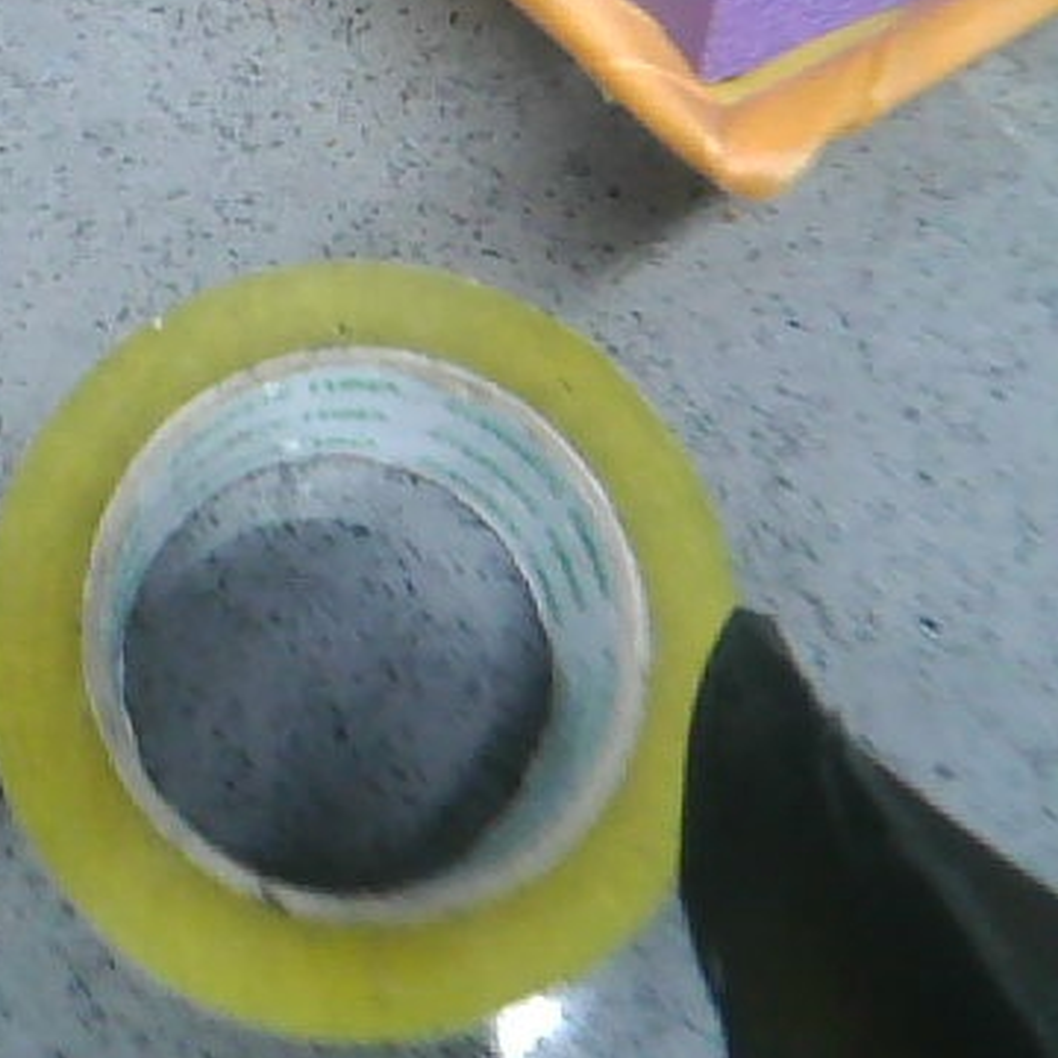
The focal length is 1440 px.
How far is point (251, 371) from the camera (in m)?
0.215
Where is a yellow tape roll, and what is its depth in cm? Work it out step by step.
Pixel: (521, 418)
Edges: (262, 1025), (426, 273)
Size in pixels = √((426 - 262)² + (1025 - 273)²) = 770 px
Real size ≈ 10.9 cm
Depth = focal length · real size / size in pixels = 1440 · 10.9 / 770 = 20.4 cm
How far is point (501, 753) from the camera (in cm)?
24.9
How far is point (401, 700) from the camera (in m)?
0.250
